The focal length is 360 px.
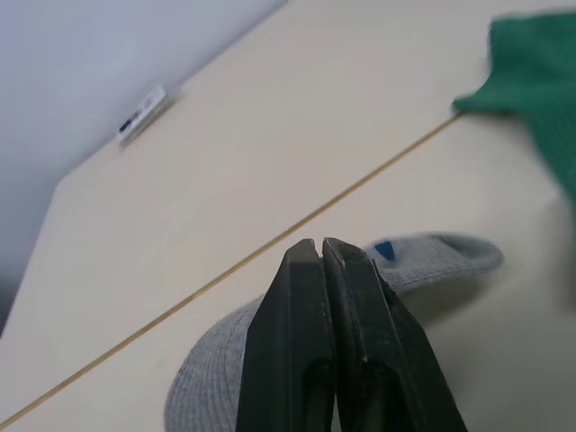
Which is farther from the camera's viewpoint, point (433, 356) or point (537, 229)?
point (537, 229)

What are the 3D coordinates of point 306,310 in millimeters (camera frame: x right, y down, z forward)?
(3, 17, 64)

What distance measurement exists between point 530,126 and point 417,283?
0.344 feet

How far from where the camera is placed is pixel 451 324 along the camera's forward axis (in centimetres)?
13.4

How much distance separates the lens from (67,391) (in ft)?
0.890

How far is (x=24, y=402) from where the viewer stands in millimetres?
297

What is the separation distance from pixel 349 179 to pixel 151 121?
1.338ft

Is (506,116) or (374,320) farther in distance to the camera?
(506,116)

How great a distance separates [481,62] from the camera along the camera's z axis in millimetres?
209

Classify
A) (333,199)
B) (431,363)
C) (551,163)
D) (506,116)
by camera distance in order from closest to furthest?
(431,363) → (551,163) → (506,116) → (333,199)

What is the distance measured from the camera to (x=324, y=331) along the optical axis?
60 mm

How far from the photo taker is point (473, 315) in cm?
13.1

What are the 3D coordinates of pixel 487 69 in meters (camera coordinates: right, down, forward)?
(0.116, -0.084, 0.204)

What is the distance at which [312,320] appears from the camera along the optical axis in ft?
0.203

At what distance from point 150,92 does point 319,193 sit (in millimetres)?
438

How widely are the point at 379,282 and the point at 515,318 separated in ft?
0.285

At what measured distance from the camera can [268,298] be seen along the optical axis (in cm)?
7.2

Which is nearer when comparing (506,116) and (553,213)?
(553,213)

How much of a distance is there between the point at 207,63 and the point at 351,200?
429mm

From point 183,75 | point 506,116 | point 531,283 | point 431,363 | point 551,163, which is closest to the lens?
point 431,363

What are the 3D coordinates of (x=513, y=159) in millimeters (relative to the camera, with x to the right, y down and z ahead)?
(105, -25, 164)

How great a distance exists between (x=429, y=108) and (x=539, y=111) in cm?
6.4

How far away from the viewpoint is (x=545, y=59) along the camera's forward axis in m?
0.176
